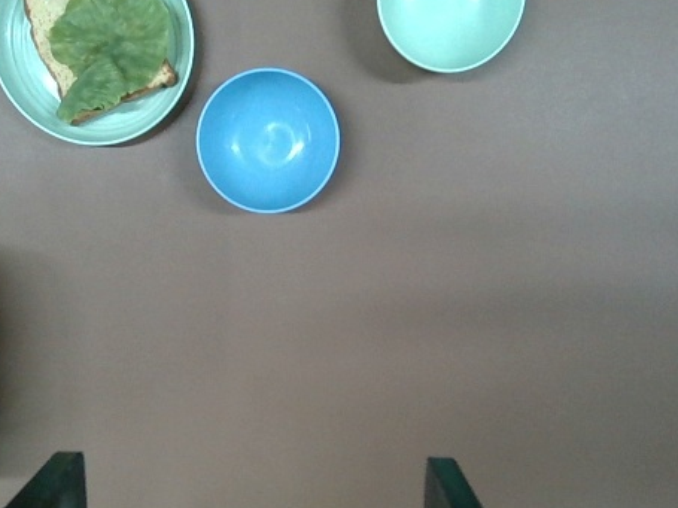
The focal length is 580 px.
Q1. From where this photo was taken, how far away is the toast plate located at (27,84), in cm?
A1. 57

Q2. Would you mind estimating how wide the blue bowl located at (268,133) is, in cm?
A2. 13

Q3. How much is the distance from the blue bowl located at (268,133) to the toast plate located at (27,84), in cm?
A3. 25

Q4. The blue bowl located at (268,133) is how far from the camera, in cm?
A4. 58

